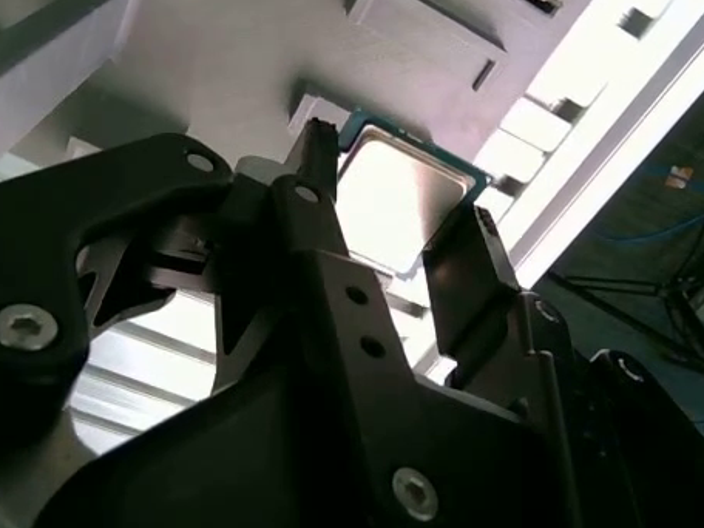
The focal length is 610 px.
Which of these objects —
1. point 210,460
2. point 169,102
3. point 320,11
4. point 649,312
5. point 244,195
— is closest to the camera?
point 210,460

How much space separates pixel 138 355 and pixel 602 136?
25.3 cm

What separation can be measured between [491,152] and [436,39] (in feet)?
0.205

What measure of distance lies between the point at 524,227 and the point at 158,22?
0.177m

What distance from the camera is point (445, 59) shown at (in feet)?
0.708

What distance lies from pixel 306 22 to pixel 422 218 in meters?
0.108

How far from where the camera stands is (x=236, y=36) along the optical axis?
0.219 m

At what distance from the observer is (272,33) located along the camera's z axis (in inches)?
8.62

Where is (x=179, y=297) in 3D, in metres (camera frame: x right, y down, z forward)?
(-0.085, 0.016, 0.303)

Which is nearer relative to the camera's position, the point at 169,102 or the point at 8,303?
the point at 8,303

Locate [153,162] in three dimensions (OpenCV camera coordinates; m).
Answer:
(-0.033, -0.017, 0.101)

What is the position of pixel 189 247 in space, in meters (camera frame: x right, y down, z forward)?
(-0.029, -0.003, 0.107)

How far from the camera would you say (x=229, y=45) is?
22.1 cm

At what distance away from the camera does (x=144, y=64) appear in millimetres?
226

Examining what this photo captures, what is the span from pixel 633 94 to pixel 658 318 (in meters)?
1.310

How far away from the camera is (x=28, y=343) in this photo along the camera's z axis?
0.209 ft

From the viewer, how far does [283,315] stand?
0.091m

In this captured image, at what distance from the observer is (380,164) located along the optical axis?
5.49 inches

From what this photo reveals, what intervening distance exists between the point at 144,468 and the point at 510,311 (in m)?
0.082

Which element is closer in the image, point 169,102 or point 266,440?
point 266,440

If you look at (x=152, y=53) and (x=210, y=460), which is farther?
(x=152, y=53)

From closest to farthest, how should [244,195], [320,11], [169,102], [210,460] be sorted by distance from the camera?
[210,460]
[244,195]
[320,11]
[169,102]

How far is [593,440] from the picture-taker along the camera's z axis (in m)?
0.086
